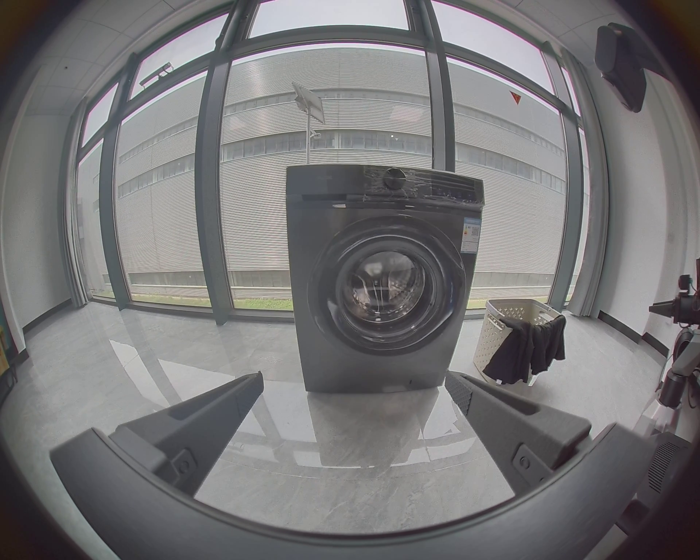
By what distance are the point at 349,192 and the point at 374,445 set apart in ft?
2.579

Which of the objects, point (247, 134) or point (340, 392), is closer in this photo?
point (340, 392)

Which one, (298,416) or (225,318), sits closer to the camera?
(298,416)

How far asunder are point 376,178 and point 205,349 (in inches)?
48.85

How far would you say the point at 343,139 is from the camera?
3.182 feet

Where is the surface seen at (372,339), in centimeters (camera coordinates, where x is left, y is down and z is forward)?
(-7.7, 20.3, 61.9)

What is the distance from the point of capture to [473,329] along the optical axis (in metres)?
1.148

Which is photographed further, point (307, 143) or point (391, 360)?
point (307, 143)

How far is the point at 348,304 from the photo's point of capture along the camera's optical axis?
1.966 feet

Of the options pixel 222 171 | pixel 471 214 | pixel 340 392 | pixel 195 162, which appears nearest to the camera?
pixel 471 214

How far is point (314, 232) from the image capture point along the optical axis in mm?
507

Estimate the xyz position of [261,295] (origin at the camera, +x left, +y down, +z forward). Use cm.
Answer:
(63.0, 11.3, 128.5)

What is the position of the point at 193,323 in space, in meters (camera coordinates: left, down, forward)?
(1.191, 0.334, 1.172)

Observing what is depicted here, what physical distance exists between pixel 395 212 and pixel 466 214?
0.223 m

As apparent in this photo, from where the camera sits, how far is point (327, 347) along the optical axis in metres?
0.626

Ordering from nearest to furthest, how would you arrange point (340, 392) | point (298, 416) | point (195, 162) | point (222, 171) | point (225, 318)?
point (298, 416), point (340, 392), point (195, 162), point (222, 171), point (225, 318)

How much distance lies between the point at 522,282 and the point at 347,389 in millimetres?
1671

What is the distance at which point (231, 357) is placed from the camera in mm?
890

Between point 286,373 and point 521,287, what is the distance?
1.901 m

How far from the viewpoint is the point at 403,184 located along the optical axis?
46.0 centimetres

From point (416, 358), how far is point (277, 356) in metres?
0.701

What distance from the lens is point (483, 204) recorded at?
0.473 metres

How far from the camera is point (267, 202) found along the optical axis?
1.088m
